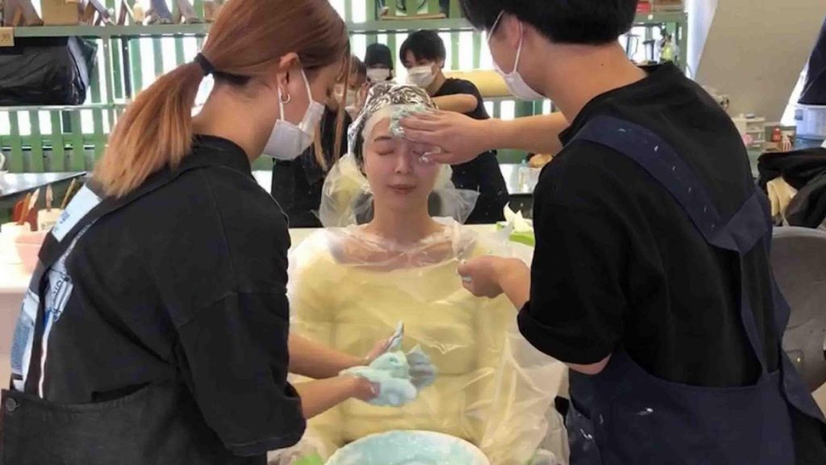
far object the black t-shirt near x=646, y=246 vs the bowl of blue paste near x=409, y=451:
The bowl of blue paste
d(the white face mask near x=294, y=132, the bowl of blue paste near x=409, y=451):
0.68 m
viewer distance to the white face mask near x=294, y=132:
1.94 m
